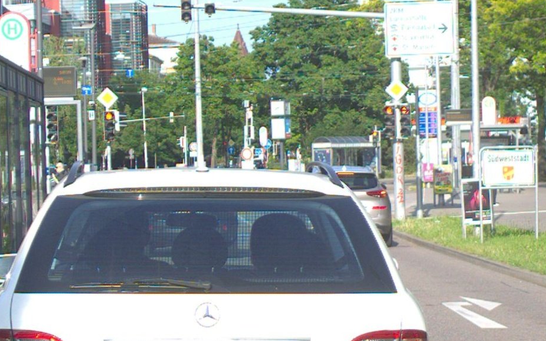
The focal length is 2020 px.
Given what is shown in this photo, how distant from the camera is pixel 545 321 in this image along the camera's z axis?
20.0 meters

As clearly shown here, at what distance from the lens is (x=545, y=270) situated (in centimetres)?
2781

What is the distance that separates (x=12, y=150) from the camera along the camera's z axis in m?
22.3

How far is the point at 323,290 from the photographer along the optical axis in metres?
7.49

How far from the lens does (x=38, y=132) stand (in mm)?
25111

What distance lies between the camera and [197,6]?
2025 inches
